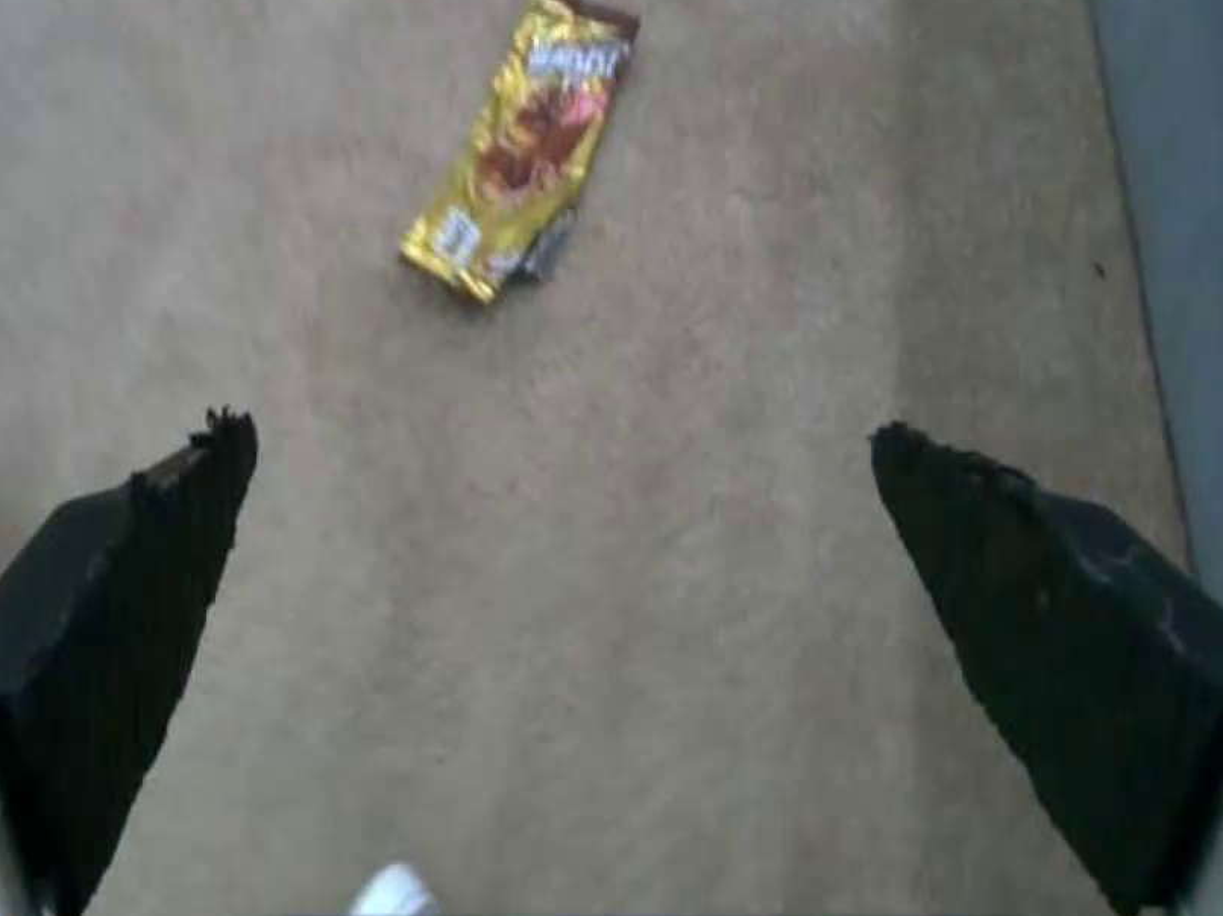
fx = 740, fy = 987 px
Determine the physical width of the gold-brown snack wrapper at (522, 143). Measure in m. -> 0.073 metres
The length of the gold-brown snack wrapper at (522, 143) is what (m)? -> 0.196 metres
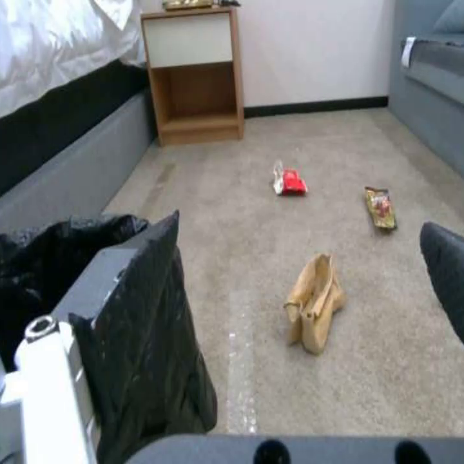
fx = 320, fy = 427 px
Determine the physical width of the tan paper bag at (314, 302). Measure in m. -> 0.098 metres
